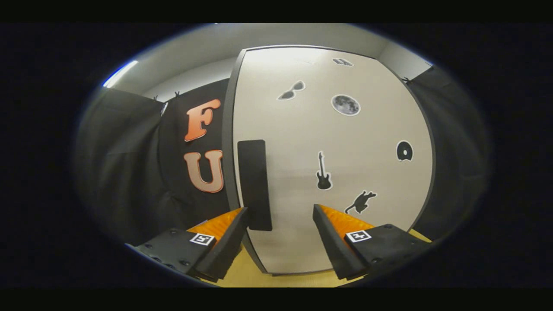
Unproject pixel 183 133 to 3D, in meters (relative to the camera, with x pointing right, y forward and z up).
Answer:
(-0.719, 0.862, 0.239)

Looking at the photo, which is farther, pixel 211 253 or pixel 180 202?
pixel 180 202

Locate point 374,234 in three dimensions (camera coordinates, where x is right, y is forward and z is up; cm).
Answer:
(6.6, 6.8, -5.8)

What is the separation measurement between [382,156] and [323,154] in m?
0.109

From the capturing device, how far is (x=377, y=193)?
0.631ft

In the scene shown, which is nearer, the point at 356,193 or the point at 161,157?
the point at 356,193

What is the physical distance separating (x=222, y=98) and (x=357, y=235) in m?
1.004

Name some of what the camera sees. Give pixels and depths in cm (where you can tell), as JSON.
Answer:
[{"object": "tabletop", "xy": [255, 276]}, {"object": "bright ceiling strip light", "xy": [120, 73]}, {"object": "handle", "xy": [255, 185]}, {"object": "cabinet door", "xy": [345, 172], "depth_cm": 19.7}]

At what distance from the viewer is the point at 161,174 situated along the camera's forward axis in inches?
31.93

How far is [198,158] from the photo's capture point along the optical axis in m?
0.835

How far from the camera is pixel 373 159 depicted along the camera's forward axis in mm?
194

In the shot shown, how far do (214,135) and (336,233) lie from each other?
2.935 feet

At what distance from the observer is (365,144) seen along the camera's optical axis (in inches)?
7.71

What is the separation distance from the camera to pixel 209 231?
0.090 meters

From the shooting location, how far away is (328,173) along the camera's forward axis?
0.199 metres

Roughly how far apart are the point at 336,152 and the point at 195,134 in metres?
0.946

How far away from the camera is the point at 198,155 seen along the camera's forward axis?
2.743ft

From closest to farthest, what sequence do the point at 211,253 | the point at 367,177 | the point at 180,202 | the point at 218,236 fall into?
1. the point at 211,253
2. the point at 218,236
3. the point at 367,177
4. the point at 180,202
